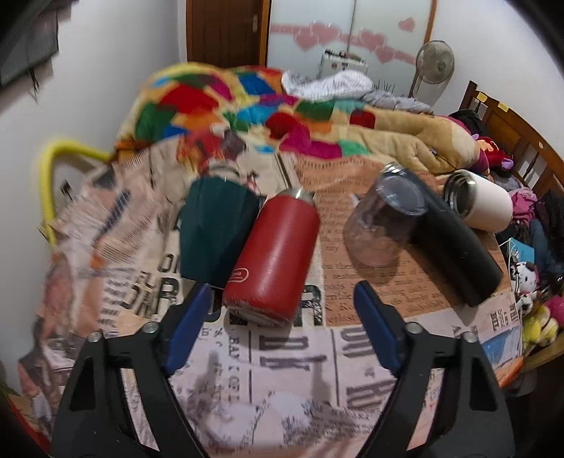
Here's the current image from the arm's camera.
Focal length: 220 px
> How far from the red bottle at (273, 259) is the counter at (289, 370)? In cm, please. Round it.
Approximately 10 cm.
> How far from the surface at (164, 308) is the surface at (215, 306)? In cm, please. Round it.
Approximately 5 cm.
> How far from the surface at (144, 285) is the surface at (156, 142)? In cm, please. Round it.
Approximately 38 cm.
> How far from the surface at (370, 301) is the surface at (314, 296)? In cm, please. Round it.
Approximately 11 cm.
